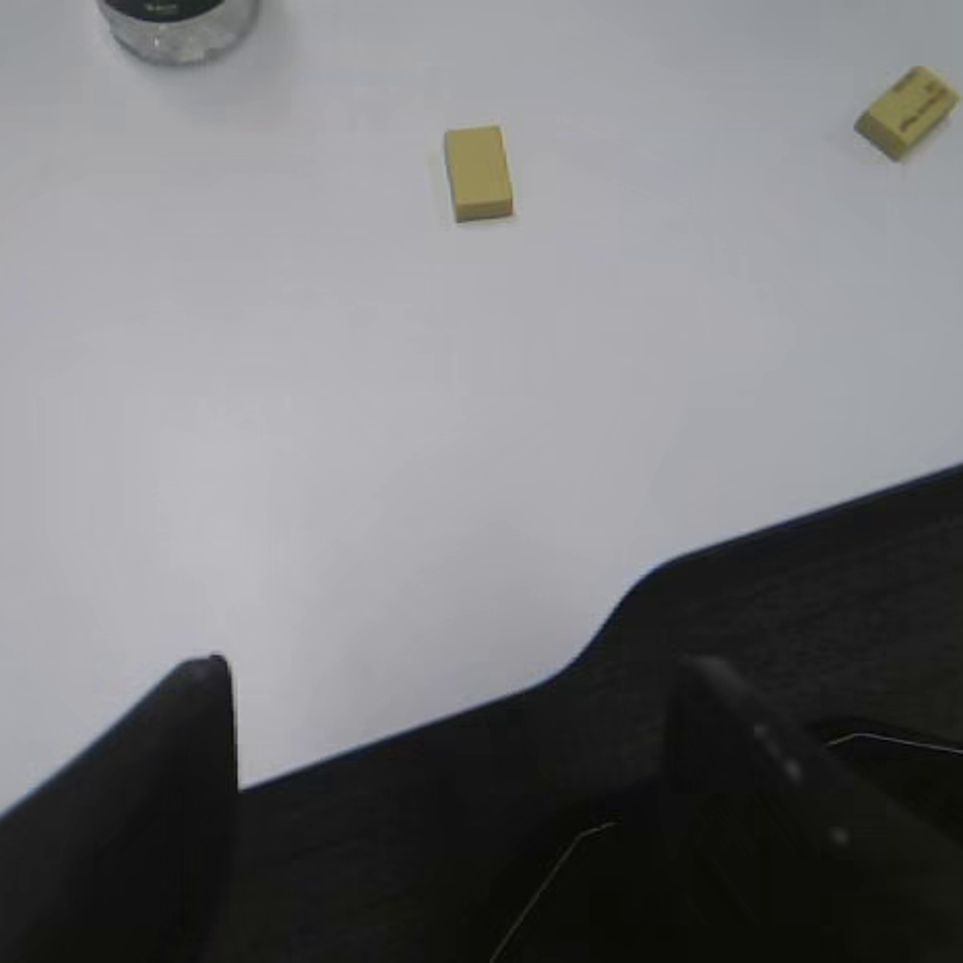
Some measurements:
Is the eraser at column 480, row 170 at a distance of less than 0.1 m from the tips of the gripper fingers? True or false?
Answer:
False.
